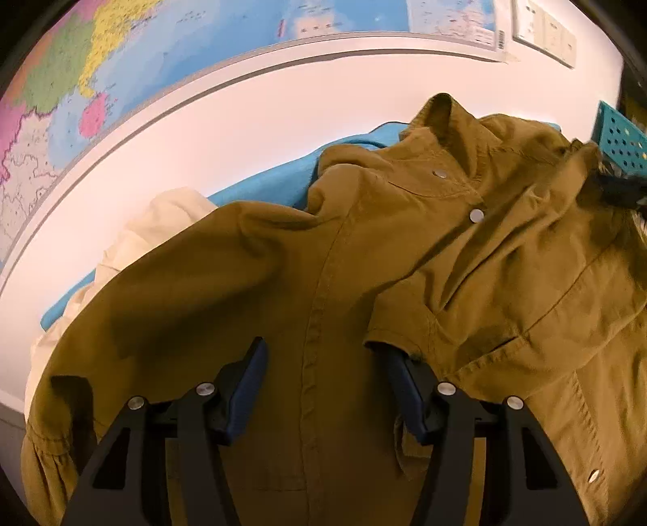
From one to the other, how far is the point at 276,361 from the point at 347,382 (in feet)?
0.118

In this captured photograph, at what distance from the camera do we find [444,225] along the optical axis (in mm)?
151

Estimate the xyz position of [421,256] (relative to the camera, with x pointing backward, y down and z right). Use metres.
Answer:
(-0.140, -0.014, 0.058)

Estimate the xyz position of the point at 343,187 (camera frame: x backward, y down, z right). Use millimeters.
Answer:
(-148, -58, 12)

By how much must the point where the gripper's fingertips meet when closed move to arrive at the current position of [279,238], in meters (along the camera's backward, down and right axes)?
(-0.003, -0.057, -0.024)

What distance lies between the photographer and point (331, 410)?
104 mm

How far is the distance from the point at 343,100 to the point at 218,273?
0.187 metres

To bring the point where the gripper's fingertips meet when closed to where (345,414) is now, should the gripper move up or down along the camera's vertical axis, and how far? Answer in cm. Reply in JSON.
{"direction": "down", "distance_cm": 2.7}

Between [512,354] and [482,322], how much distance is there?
0.096 ft

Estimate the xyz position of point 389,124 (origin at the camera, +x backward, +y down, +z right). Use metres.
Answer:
(-0.216, -0.162, 0.068)

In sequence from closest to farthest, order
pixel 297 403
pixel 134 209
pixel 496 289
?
1. pixel 297 403
2. pixel 496 289
3. pixel 134 209

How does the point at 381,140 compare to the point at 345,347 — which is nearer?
the point at 345,347

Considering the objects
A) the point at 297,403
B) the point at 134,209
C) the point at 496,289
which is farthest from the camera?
the point at 134,209

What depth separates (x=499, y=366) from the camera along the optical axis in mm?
112

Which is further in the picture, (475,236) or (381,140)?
(381,140)

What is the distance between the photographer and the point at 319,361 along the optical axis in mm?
116

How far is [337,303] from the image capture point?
0.417 ft

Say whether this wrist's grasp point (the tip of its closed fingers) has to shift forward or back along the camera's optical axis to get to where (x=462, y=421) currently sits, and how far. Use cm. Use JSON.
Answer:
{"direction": "back", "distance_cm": 7.4}

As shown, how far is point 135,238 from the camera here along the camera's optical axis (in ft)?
0.488

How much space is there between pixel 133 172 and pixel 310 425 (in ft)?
0.779

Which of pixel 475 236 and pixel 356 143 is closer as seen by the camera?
pixel 475 236

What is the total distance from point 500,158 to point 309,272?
21.2 cm

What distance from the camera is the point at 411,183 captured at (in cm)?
16.8

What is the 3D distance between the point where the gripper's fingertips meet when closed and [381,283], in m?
0.045

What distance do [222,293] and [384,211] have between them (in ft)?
0.354

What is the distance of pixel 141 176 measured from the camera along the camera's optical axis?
16.5cm

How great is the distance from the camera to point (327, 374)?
0.113 meters
